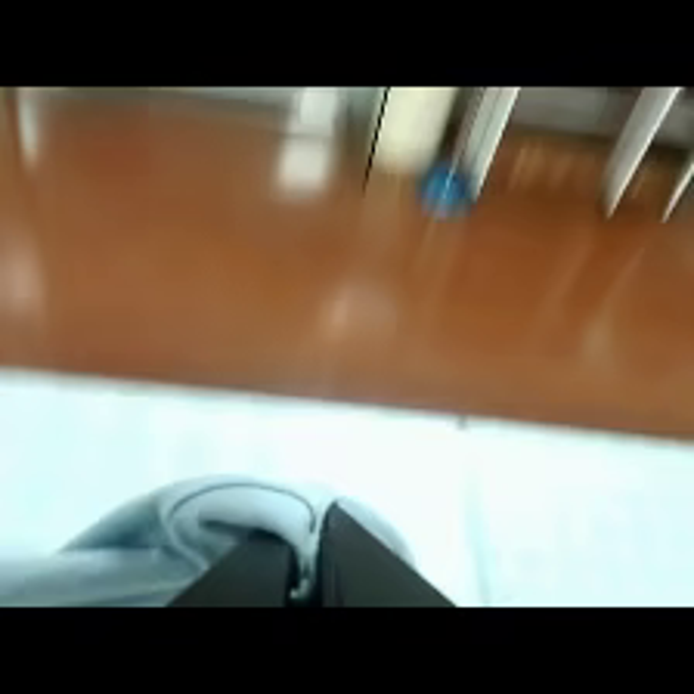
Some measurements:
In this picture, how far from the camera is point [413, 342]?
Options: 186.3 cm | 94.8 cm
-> 94.8 cm
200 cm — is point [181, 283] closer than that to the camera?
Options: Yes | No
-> Yes
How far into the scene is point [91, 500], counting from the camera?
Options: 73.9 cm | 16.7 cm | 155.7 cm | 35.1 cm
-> 73.9 cm
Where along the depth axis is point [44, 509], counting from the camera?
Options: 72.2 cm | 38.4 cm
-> 72.2 cm
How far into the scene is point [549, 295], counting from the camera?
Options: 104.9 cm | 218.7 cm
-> 104.9 cm
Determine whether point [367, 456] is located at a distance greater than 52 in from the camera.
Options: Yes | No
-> No
